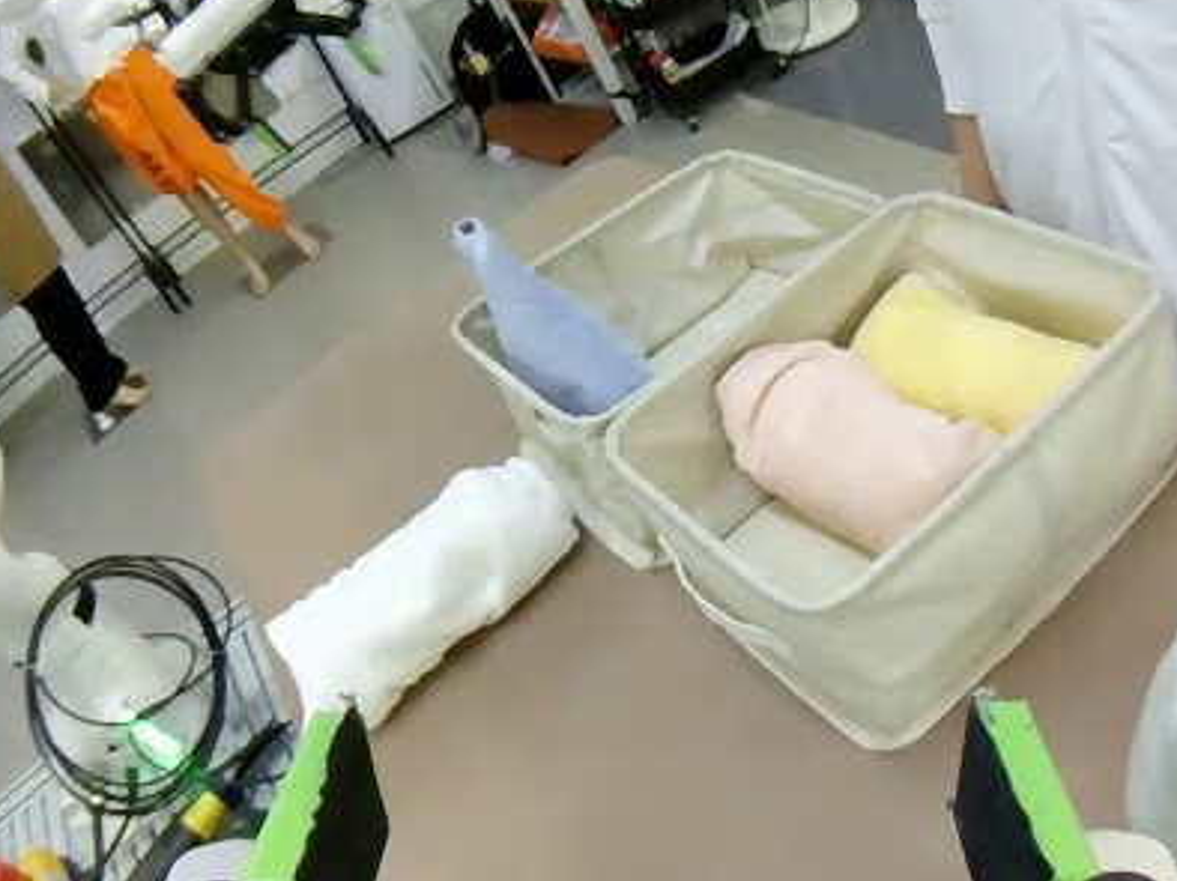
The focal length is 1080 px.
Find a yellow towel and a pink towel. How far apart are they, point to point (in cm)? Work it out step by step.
Yellow towel: at (960, 362), depth ≈ 63.9 cm
Pink towel: at (820, 431), depth ≈ 64.6 cm
Gap in the image plane ≈ 9.5 cm
Depth gap = 64.6 - 63.9 = 0.7 cm
Straight-line distance = √(gap in the image plane² + depth gap²) = √(9.5² + 0.7²) = 9.5 cm
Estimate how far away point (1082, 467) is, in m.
0.54
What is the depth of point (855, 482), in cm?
61.6
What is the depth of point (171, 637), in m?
1.05
